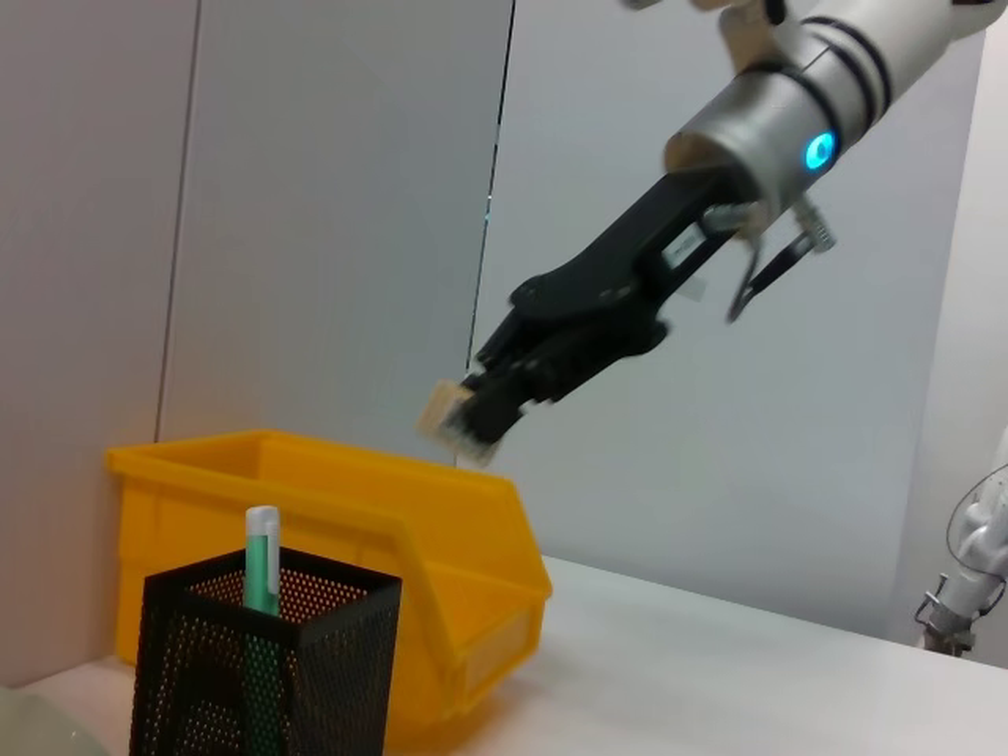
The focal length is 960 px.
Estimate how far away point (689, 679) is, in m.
0.620
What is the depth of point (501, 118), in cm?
88.7
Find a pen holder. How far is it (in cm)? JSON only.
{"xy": [243, 681], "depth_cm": 33.7}
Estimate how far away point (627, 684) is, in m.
0.598
